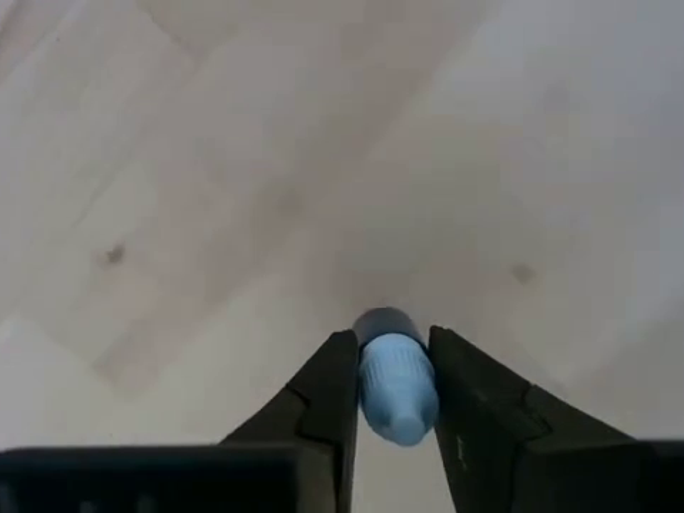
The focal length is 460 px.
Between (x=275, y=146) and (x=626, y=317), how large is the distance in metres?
0.11

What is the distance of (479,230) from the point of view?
0.417 ft

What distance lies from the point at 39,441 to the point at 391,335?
0.413ft

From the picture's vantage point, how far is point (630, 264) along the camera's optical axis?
12.7 centimetres

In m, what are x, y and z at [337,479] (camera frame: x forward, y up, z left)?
(0.061, -0.030, 0.001)

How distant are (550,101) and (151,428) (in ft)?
0.49

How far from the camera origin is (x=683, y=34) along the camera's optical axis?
11.5cm

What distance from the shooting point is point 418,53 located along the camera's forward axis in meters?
0.12

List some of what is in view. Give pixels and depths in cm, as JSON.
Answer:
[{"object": "small pale blue bottle", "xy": [394, 385], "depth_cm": 8.4}]

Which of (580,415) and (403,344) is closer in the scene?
(580,415)

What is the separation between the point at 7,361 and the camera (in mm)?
142

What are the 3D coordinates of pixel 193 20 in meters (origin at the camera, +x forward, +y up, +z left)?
(0.120, 0.062, 0.039)

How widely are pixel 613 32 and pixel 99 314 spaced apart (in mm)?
161

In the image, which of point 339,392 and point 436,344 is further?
point 436,344

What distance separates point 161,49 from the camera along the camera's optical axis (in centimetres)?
12.2

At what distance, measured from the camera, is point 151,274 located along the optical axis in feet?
0.44

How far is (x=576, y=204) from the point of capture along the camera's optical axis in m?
0.12

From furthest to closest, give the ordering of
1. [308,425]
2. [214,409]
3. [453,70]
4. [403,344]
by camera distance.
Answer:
[214,409], [453,70], [403,344], [308,425]
